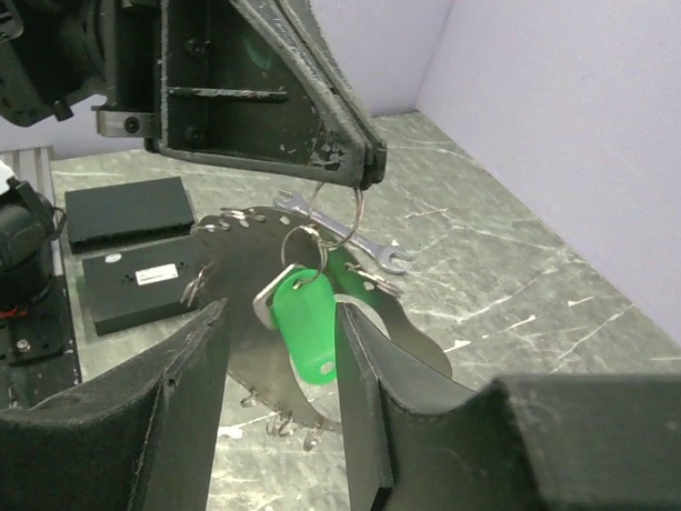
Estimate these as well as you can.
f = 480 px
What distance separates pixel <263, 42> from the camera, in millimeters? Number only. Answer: 152
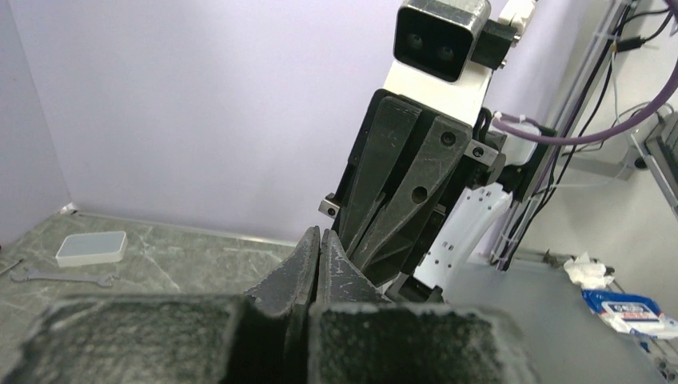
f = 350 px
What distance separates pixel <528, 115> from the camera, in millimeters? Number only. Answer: 657
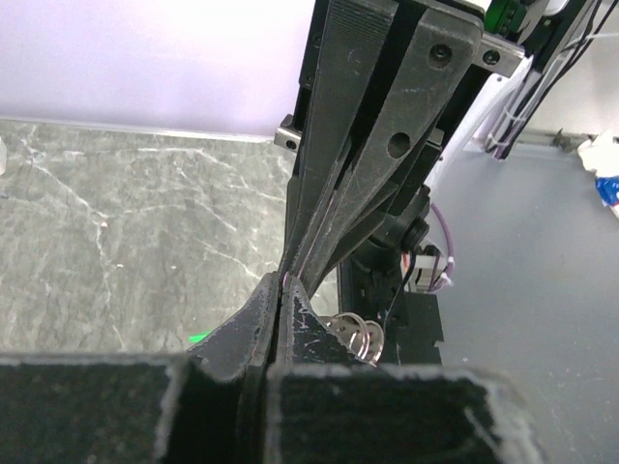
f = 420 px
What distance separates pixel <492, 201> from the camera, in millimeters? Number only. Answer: 675
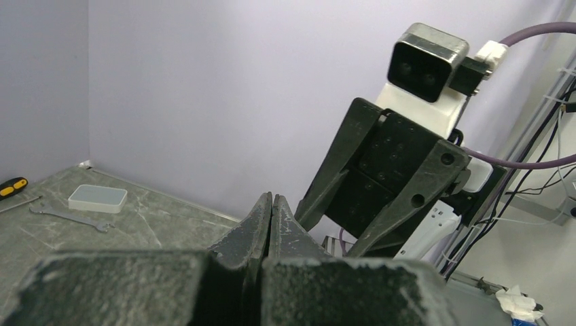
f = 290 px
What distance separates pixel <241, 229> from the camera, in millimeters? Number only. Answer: 97
